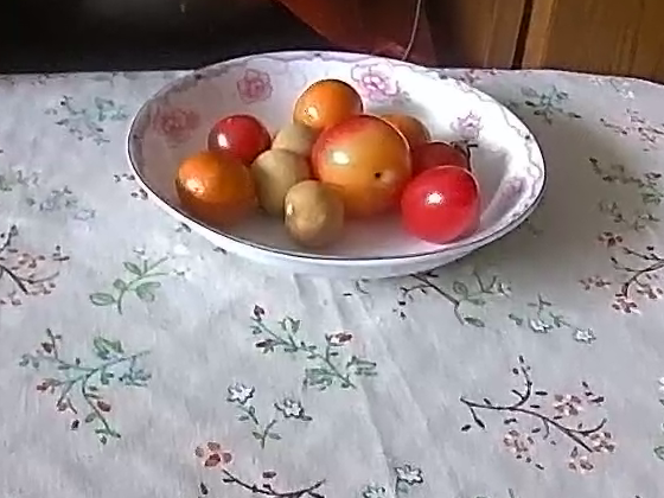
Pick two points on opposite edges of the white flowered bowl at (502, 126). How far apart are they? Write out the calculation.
True span: about 17.9 cm
Edges: (125, 141), (543, 186)
Span in the image = sqrt((543 - 125)^2 + (186 - 141)^2) = 420 px
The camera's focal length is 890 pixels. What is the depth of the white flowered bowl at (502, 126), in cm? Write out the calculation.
Depth = focal length * true span / span in the image = 890 * 17.9 / 420 = 37.9 cm
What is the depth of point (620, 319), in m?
0.335
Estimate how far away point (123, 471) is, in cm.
28.3
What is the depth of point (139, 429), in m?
0.296
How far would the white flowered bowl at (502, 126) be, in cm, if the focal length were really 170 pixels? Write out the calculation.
Depth = focal length * true span / span in the image = 170 * 17.9 / 420 = 7.2 cm
